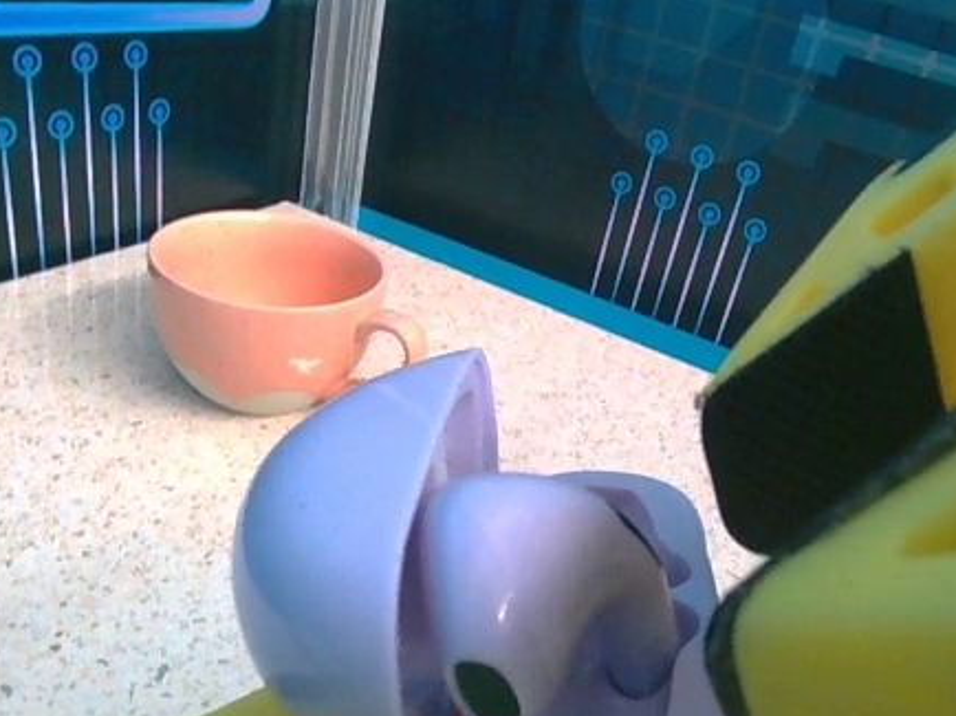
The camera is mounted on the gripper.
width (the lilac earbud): 1.4 centimeters
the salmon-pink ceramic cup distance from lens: 39.9 centimeters
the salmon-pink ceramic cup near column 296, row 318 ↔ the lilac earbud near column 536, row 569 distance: 36.9 centimeters
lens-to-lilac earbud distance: 5.6 centimeters
